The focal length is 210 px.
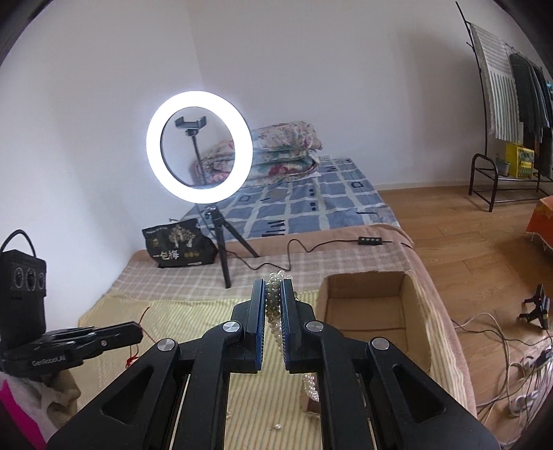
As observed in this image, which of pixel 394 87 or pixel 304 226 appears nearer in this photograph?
pixel 304 226

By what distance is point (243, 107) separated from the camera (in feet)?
4.78

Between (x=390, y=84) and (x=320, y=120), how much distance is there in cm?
66.2

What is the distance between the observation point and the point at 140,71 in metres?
0.72

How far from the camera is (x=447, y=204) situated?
3.876ft

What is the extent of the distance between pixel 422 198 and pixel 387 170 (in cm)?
36.5

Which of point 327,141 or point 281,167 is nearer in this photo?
point 281,167

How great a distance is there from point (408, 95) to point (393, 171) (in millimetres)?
663

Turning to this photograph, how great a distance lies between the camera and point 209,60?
126.1 centimetres

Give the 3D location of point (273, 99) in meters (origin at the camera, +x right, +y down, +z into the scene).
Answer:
(0.013, -0.984, 1.390)

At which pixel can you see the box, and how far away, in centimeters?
(411,311), 29.3 centimeters

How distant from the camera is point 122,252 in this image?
2.278ft

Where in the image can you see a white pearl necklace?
(272,305)

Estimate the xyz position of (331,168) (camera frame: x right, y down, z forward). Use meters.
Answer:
(0.385, -0.398, 1.304)

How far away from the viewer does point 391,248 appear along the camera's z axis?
494mm

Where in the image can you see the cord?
(143,313)

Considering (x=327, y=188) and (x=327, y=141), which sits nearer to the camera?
(x=327, y=188)

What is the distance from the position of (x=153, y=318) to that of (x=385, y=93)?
185.7 centimetres

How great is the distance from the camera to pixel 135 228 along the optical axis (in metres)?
0.78

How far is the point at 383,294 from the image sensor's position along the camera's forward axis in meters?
0.37
